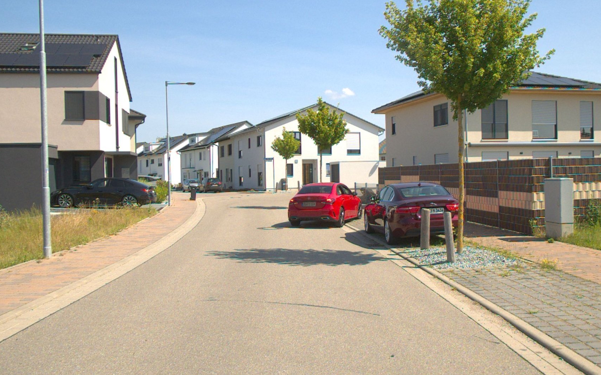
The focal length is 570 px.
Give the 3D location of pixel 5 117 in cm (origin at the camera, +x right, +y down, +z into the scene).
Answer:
(-1415, -321, 2764)

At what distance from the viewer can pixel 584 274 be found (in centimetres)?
859

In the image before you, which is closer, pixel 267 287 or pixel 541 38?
pixel 267 287

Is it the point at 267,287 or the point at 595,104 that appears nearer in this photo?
the point at 267,287

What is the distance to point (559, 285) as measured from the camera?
788cm

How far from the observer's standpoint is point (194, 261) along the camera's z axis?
1110cm

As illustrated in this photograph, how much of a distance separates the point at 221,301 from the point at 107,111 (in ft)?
85.2

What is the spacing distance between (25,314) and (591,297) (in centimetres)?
677

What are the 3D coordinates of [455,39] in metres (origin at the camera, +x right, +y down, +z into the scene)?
(3.06, -2.78, 11.19)

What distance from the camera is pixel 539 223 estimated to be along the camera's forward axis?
14.0 meters

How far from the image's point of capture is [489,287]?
8.00m

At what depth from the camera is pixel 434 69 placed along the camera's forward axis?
10.5 metres

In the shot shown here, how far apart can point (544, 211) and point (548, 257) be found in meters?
4.51

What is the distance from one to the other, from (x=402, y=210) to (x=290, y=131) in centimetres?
4482

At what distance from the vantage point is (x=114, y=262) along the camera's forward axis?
416 inches

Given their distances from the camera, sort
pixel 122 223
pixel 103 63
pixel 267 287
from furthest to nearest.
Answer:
1. pixel 103 63
2. pixel 122 223
3. pixel 267 287

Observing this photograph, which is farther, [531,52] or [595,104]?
[595,104]

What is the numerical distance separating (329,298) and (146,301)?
235 centimetres

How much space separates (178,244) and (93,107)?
1666 cm

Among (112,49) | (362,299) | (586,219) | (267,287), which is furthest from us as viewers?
(112,49)

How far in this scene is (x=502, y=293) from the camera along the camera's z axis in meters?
7.57

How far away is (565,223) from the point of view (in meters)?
12.9

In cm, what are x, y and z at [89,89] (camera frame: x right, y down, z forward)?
(-1035, -459, 2813)
